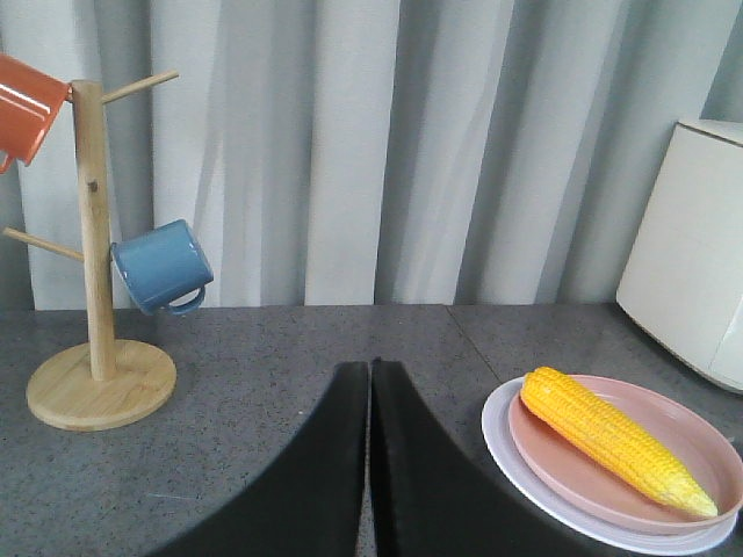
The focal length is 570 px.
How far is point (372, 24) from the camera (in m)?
0.603
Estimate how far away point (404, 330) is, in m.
0.733
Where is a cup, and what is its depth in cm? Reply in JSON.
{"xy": [164, 266], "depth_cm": 50.4}
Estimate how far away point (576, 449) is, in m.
0.536
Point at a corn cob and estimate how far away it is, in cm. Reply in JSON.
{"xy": [582, 417], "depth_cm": 51.6}
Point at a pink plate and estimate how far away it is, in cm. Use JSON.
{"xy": [571, 475], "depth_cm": 50.3}
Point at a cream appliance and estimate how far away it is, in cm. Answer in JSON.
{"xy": [679, 289], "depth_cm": 75.3}
